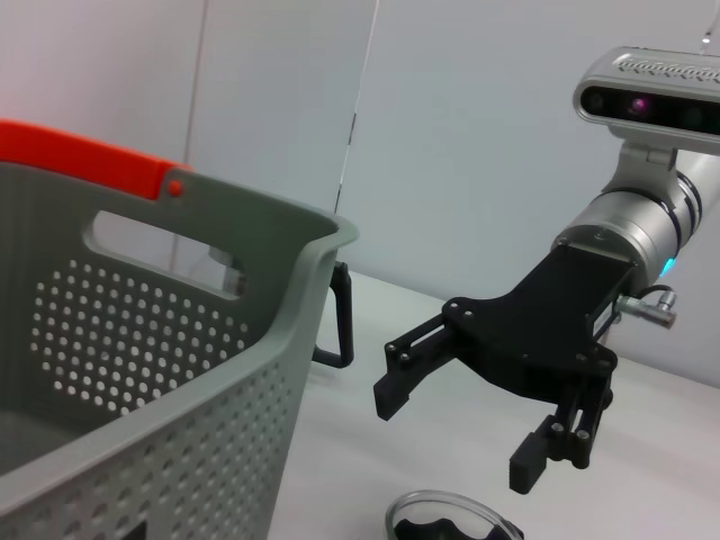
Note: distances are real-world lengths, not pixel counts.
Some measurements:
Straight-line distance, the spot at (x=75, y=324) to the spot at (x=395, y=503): 23.0 centimeters.
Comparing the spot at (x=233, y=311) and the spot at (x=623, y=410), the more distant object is the spot at (x=623, y=410).
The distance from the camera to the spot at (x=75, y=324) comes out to 41.9 centimeters.
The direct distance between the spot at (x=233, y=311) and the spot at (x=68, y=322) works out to 11.6 centimeters.
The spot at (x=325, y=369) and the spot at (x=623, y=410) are 29.9 centimeters apart.
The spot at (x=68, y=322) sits 42.1 centimeters from the camera.
